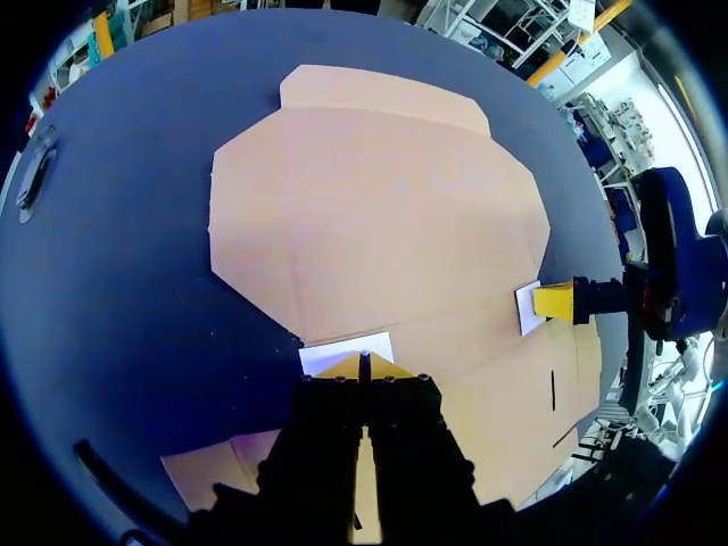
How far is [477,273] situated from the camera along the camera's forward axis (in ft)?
0.449

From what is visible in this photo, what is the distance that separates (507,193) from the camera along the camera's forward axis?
16.5 cm

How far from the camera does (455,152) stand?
0.156 metres

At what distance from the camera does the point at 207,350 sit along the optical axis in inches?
3.41

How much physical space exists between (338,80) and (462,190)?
0.121 metres

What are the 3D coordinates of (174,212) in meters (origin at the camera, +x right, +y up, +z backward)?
(-0.099, 0.029, -0.093)

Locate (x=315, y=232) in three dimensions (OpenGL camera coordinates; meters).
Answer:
(-0.024, 0.016, -0.111)

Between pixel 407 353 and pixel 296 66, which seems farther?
pixel 296 66

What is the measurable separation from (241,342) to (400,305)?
7.8cm

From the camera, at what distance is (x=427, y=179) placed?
141 millimetres

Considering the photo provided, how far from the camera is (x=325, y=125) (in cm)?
12.7

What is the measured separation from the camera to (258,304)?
0.314ft

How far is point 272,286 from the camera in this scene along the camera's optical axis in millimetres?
99

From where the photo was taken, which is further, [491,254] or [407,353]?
[491,254]

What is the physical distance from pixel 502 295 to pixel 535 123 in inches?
12.51

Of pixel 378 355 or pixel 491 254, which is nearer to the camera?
pixel 378 355

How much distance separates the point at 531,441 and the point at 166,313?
0.273 meters

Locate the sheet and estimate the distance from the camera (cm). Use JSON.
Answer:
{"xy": [375, 217], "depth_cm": 12.3}
